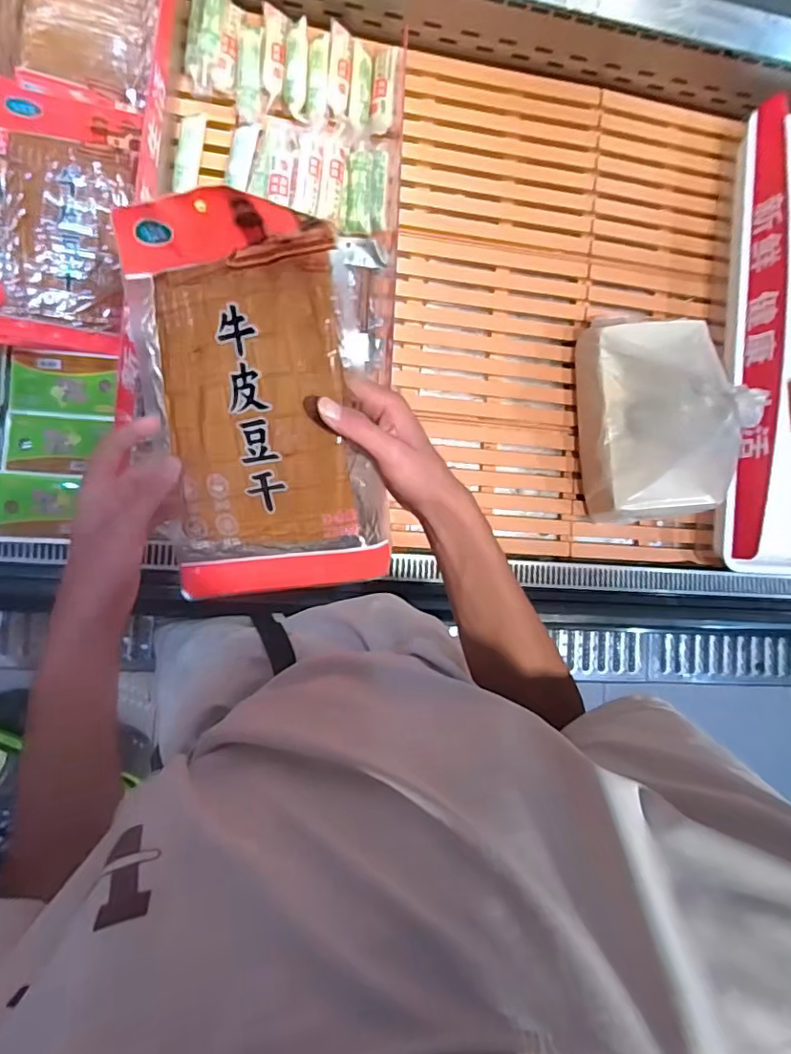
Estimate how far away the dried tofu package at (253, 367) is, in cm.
43.9
